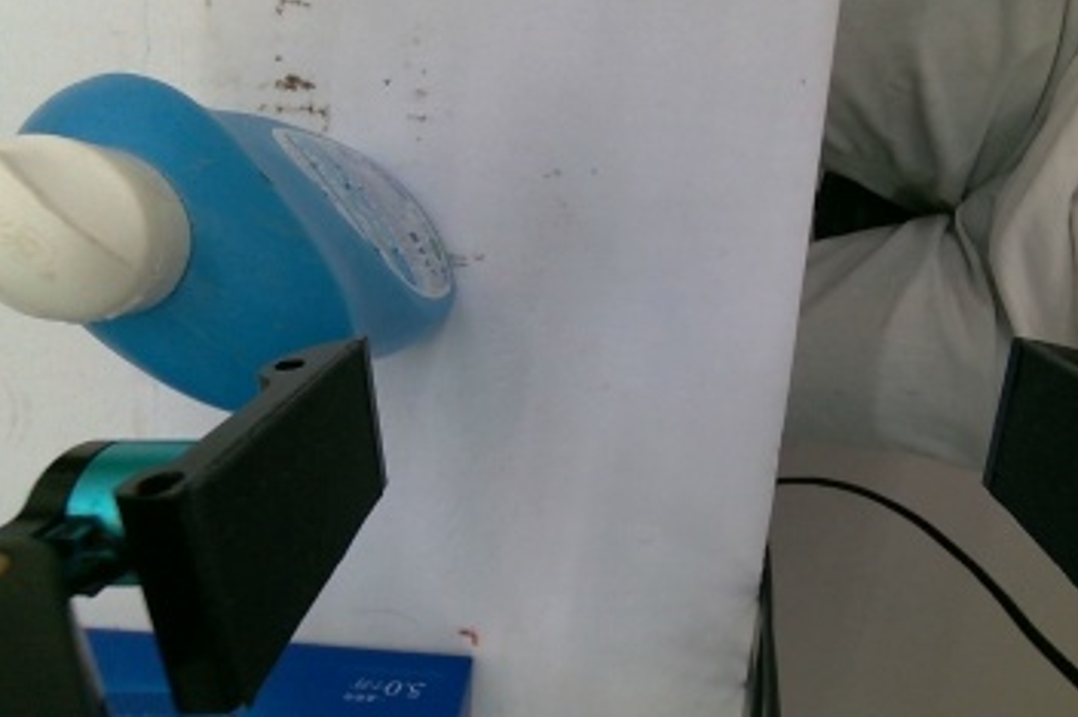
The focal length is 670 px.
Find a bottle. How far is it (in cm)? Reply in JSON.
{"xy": [194, 231], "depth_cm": 13.3}
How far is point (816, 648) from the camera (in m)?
1.131
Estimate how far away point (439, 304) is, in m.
0.270
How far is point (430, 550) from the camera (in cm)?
32.6
